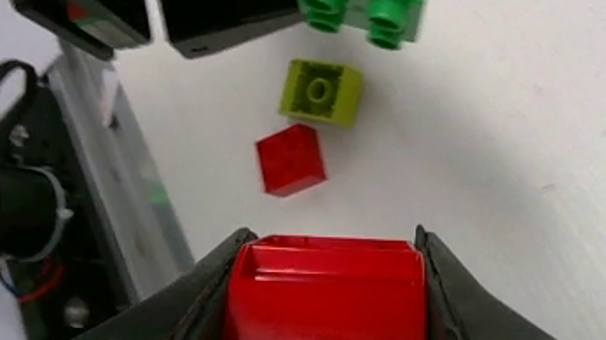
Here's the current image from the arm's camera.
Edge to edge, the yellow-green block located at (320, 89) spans 4.3 centimetres.
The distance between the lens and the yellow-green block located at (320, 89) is 38.1 centimetres.
